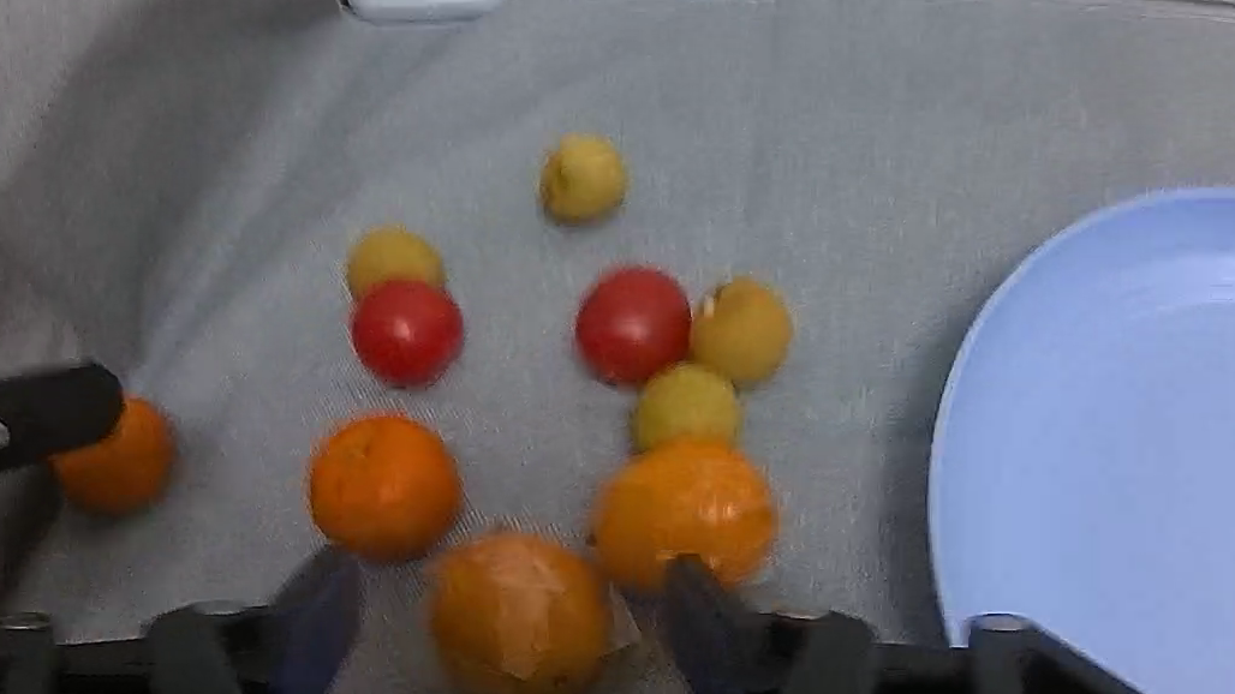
[request] From the camera's angle, does the tomato at (631, 325) head right if it's pushed at the orange at (385, 488)?
[reply] no
[request] If you traced a finger across the picture starting from its left side, would it hit the orange at (385, 488) after the tomato at (631, 325)?
[reply] no
[request] If we cropped this photo down to only its left half, would the part of the blue plate at (1212, 417) still be in it?
[reply] no
[request] Calling sorted(objects, key=lambda o: o.y) on pixel coordinates with y pointing down, which is last, the tomato at (631, 325) or the orange at (385, 488)?
[reply] the orange
